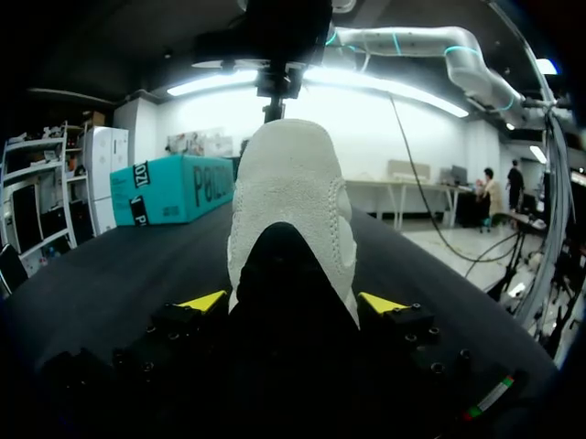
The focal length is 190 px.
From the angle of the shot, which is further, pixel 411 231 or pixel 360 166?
pixel 360 166

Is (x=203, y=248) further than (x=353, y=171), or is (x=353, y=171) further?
(x=353, y=171)

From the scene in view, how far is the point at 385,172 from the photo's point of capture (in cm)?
300.7

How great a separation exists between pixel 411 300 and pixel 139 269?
0.30m

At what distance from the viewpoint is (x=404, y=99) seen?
2691 mm

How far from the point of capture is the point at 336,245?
101 millimetres

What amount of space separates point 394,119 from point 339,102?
1.07 m

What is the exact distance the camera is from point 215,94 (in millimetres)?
2646

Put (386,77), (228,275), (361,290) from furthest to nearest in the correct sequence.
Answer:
(386,77)
(228,275)
(361,290)

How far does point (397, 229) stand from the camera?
272.6 centimetres

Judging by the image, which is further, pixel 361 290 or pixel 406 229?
pixel 406 229

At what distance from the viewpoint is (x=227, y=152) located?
2.68 meters

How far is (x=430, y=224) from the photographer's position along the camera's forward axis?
291.1cm

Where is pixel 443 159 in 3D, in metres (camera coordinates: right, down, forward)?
(3.095, -1.338, 2.946)

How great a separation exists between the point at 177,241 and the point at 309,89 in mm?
3367

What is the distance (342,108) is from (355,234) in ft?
10.60

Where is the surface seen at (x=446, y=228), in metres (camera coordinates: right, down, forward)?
(2.750, 0.070, 2.696)

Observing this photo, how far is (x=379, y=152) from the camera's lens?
293.0cm

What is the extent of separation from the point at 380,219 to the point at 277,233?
3534 millimetres

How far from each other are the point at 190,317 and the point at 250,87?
3586mm

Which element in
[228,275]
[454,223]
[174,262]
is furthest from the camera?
[454,223]

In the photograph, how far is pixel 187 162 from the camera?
0.38 metres

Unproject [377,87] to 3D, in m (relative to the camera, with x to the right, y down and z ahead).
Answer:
(1.452, -2.372, 2.495)
